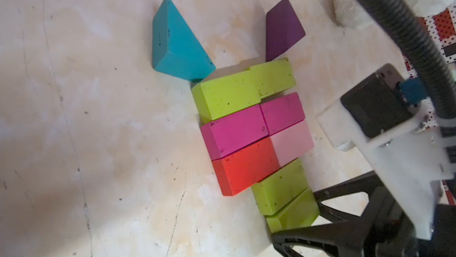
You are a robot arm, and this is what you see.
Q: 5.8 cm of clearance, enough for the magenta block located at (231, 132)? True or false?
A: True
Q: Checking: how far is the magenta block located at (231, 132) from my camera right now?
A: Approximately 20.0 cm
